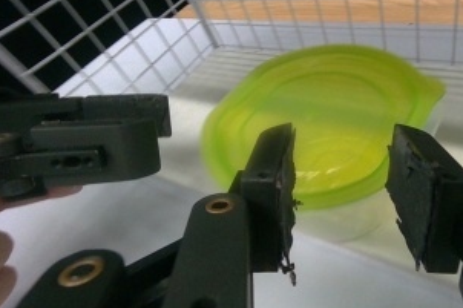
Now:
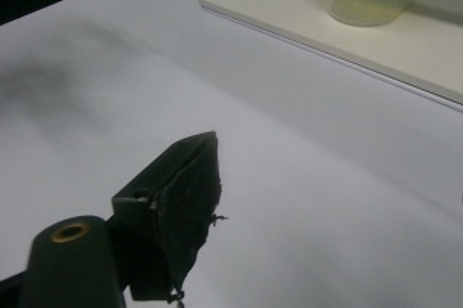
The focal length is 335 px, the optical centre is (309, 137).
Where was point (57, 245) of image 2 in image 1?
on the gripper
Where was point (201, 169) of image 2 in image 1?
on the gripper
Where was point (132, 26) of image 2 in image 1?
[22, 218]
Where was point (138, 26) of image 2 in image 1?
[31, 216]
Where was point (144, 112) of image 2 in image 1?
out of view
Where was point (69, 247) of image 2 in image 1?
on the gripper
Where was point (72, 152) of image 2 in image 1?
out of view
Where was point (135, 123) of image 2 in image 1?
out of view
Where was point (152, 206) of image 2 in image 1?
on the gripper
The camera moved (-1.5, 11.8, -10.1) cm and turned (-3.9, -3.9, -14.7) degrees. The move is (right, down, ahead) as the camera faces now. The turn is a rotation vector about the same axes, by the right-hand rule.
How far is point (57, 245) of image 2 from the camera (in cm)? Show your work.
In image 1: it moves with the camera, so can't triangulate
Depth by eye ≈ 6.0 cm
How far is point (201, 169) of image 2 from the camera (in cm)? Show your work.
In image 1: it moves with the camera, so can't triangulate
Depth by eye ≈ 8.2 cm
